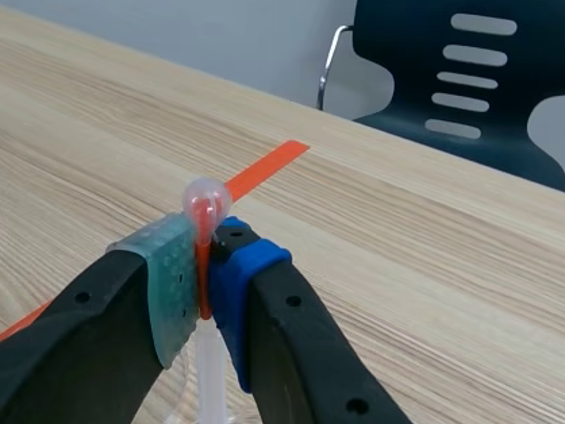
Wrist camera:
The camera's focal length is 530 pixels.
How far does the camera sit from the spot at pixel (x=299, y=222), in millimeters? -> about 348 millimeters
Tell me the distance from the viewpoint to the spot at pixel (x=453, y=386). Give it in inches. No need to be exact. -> about 10 inches
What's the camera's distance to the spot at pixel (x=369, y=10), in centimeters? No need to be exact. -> about 97 centimeters
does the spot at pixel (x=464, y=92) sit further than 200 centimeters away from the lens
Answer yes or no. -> no
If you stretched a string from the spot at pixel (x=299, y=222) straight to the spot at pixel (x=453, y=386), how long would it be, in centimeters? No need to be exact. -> about 14 centimeters
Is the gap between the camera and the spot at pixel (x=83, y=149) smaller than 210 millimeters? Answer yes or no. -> no
